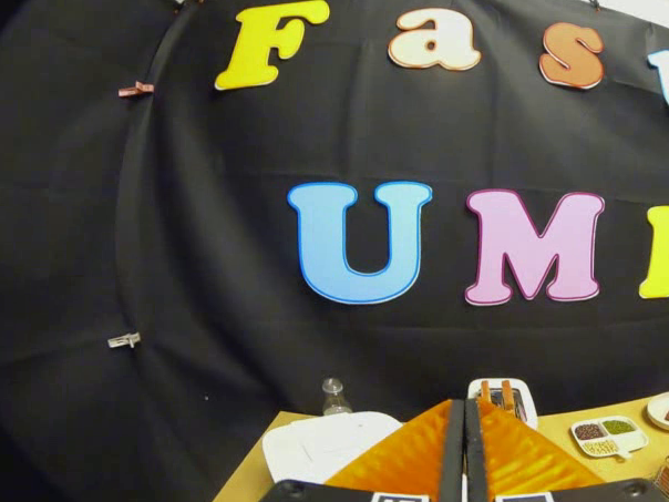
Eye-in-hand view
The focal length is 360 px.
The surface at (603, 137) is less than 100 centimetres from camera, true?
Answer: yes
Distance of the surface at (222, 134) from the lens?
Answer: around 85 centimetres
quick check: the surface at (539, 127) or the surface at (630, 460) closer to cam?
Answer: the surface at (630, 460)
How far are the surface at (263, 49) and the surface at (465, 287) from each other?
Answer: around 88 centimetres
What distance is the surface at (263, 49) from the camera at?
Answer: around 81 centimetres
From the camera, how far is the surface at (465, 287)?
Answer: around 78 centimetres
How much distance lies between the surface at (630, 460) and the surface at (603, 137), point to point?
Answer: around 90 centimetres
